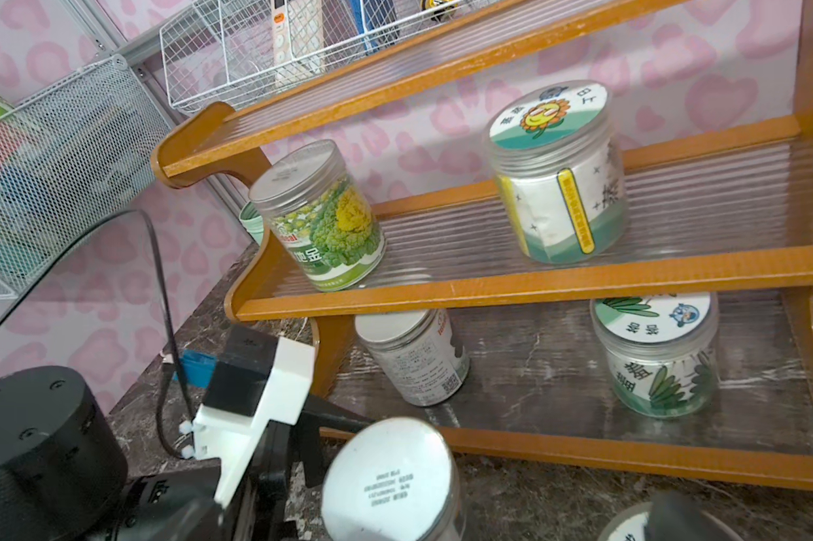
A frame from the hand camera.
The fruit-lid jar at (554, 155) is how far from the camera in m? 0.259
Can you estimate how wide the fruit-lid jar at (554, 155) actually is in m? 0.078
